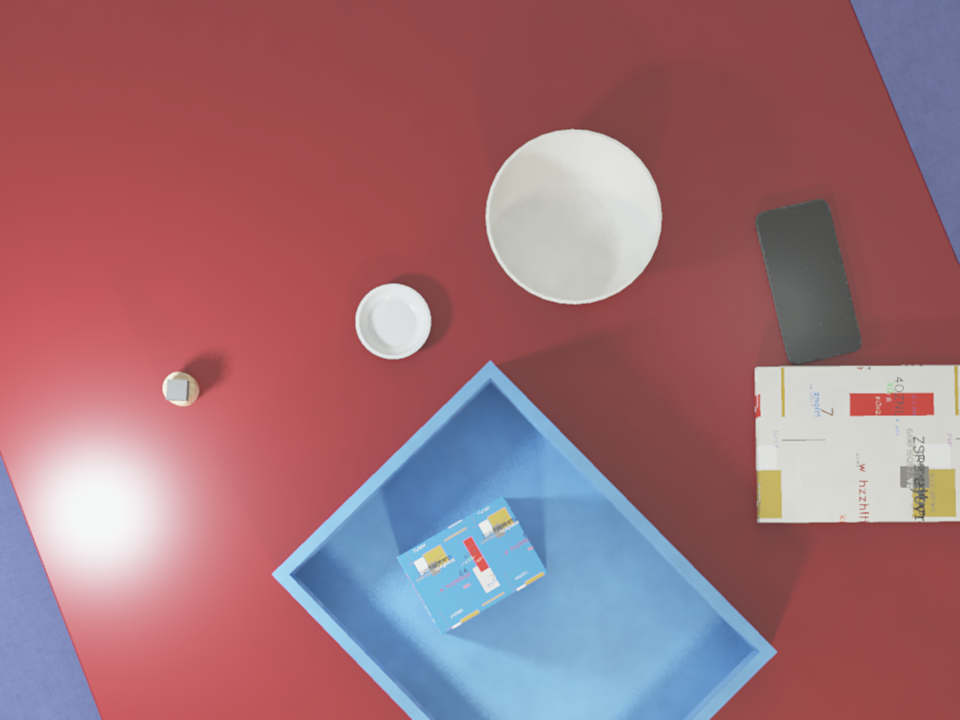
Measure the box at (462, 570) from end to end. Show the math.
True size ≈ 12.0 cm
Edges: (419, 596), (525, 534)
Size in pixels = sqrt((525 - 419)^2 + (596 - 534)^2) = 123 px
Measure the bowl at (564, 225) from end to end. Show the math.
True size ≈ 17.5 cm
Edges: (512, 278), (635, 155)
Size in pixels = sqrt((635 - 512)^2 + (278 - 155)^2) = 174 px
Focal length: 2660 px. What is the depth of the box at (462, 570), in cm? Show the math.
Depth = focal length * true size / size in pixels = 2660 * 12.0 / 123 = 259.5 cm
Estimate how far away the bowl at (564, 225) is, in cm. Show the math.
Depth = focal length * true size / size in pixels = 2660 * 17.5 / 174 = 267.5 cm
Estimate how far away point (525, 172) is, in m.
2.69
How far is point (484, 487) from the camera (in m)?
2.69
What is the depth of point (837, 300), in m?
2.69
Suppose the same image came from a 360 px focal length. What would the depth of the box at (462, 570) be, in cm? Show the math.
Depth = focal length * true size / size in pixels = 360 * 12.0 / 123 = 35.1 cm
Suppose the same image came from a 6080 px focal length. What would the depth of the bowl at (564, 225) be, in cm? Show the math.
Depth = focal length * true size / size in pixels = 6080 * 17.5 / 174 = 611.5 cm
